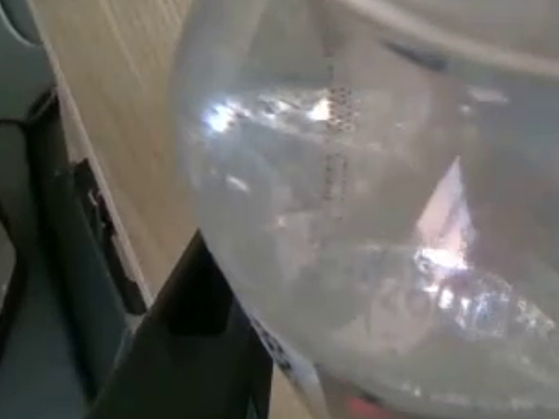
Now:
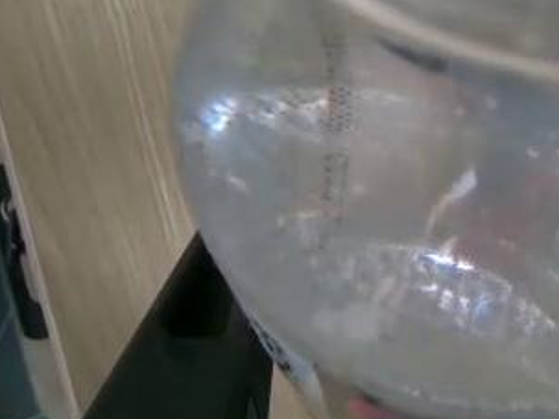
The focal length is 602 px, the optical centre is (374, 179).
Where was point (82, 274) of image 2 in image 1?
[163, 238]
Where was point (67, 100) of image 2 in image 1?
[130, 82]
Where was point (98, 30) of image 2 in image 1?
[150, 16]
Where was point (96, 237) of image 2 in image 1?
[172, 203]
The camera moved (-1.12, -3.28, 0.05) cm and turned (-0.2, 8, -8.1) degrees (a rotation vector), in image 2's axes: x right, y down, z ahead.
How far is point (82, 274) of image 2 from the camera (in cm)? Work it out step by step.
Same point in image 1: (163, 238)
Lens distortion: small
Corrected for the turn = (163, 238) rotated by (0.2, -8, 8.1) degrees = (57, 201)
Shift in y = 201 − 274 = -73 px
Pixels from centre = 201 − 179 = 22 px
Depth = (focal length × move down − pixels from centre × move ahead) / shift = (602 × (-3.28) − 22 × 0.05) / (-73) = (-1974.56 − 1.1) / (-73) = -1975.66 / (-73) = 27.1 cm
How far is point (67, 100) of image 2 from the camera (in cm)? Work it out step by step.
Same point in image 1: (130, 82)
Lens distortion: small
Corrected for the turn = (130, 82) rotated by (0.2, -8, 8.1) degrees = (44, 31)
Shift in y = 31 − 100 = -69 px
Pixels from centre = 31 − 179 = -148 px
Depth = (focal length × move down − pixels from centre × move ahead) / shift = (602 × (-3.28) − (-148) × 0.05) / (-69) = (-1974.56 − (-7.4)) / (-69) = -1967.16 / (-69) = 28.5 cm
